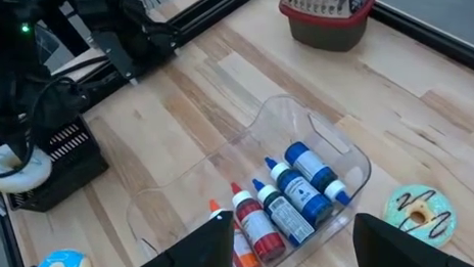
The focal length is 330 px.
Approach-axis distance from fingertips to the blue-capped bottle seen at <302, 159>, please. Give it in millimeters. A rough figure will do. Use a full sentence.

The fingertips would draw level with the blue-capped bottle seen at <302, 159> after a forward move of 337 mm.

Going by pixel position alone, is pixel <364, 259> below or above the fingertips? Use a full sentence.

In the photo, pixel <364, 259> is below the fingertips.

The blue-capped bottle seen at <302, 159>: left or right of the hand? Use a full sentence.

To line up with the blue-capped bottle seen at <302, 159>, the gripper must shift right.

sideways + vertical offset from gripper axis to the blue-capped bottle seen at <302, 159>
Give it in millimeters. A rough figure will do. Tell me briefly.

Move 41 mm right and 92 mm down.

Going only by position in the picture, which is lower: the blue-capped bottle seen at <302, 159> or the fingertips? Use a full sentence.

The fingertips are lower in the picture.

